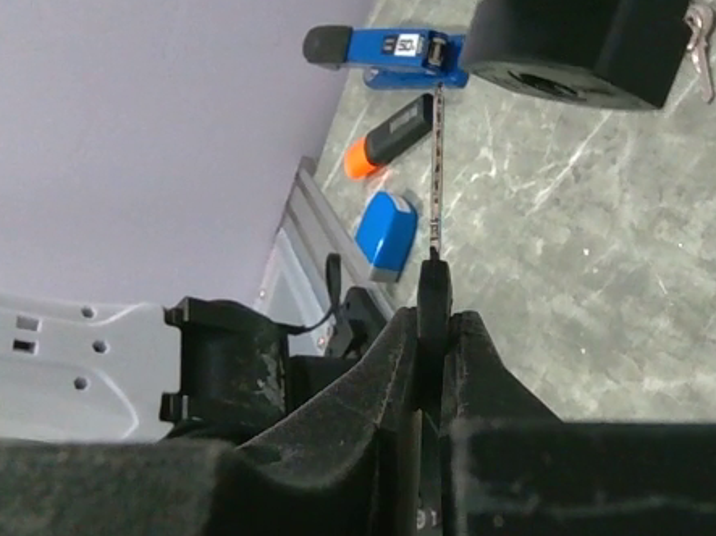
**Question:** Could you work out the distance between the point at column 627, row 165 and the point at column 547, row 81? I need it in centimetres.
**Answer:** Straight line: 16.6 centimetres.

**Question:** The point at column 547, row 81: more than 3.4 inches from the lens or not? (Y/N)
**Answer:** Y

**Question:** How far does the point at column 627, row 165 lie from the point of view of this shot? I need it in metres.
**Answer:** The point at column 627, row 165 sits about 0.292 metres away.

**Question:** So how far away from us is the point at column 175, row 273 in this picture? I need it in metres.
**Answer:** About 0.688 metres.

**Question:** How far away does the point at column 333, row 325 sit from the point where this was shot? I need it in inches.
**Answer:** Its depth is about 20.9 inches.

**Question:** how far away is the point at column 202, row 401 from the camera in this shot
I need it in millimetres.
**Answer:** Looks like 357 millimetres.

